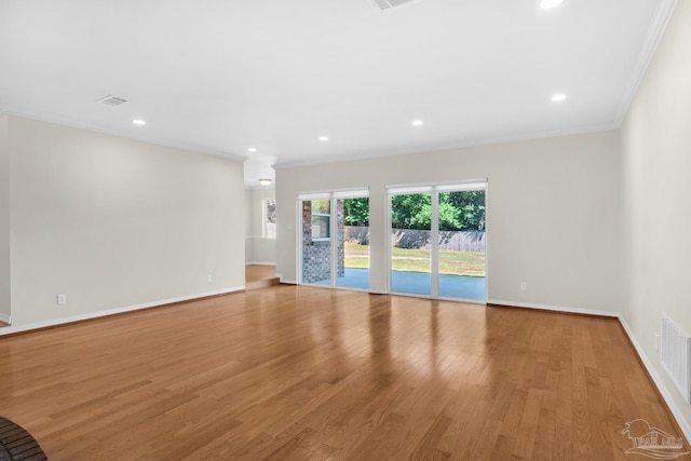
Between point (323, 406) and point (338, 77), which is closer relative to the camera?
point (323, 406)

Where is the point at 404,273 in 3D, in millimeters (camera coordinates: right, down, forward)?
(1136, 834, 6859)

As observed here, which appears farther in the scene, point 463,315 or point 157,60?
point 463,315

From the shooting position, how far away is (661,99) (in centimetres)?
272

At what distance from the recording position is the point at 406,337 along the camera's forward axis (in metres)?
4.16

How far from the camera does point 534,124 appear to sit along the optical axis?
5039 millimetres

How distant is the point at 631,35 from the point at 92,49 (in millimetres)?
4266

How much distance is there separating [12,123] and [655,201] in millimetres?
6770

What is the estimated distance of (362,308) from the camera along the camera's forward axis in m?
5.74

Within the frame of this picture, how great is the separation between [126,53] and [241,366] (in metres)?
2.89

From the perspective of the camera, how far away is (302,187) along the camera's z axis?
7.87 metres

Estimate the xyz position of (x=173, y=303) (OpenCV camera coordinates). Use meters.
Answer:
(-2.92, 1.24, 6.02)

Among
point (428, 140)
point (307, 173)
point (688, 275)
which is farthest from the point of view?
point (307, 173)

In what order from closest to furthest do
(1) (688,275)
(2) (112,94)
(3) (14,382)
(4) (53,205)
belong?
(1) (688,275)
(3) (14,382)
(2) (112,94)
(4) (53,205)

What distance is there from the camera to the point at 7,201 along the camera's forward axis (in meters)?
4.25

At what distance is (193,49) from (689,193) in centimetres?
360

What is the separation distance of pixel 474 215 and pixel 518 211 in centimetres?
71

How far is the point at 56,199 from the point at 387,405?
4.87m

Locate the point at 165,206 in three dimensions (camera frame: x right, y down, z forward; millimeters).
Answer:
(-3003, -397, 5934)

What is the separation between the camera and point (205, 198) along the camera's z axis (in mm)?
6570

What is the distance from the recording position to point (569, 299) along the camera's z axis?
208 inches

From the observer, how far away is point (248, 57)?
306 cm

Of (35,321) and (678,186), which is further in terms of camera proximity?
(35,321)
